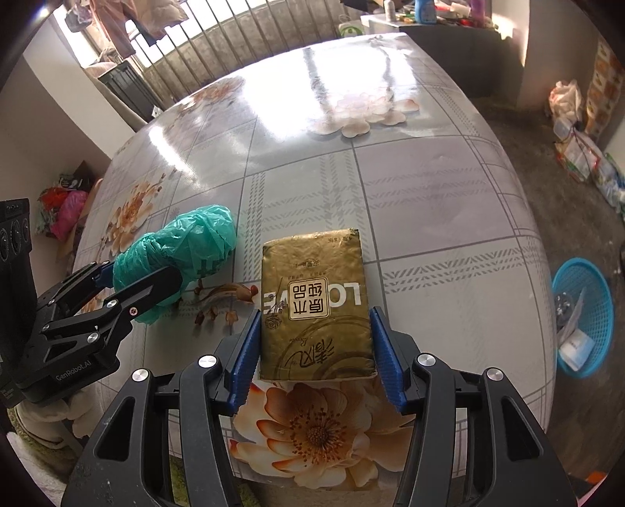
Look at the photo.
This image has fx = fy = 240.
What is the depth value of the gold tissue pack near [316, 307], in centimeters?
10.9cm
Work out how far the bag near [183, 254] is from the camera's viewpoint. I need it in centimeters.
13.6cm
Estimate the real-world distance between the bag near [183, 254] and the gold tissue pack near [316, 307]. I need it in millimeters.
92mm
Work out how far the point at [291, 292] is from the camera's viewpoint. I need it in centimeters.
11.5cm
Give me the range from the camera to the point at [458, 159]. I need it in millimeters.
157mm
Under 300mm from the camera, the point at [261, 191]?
Yes
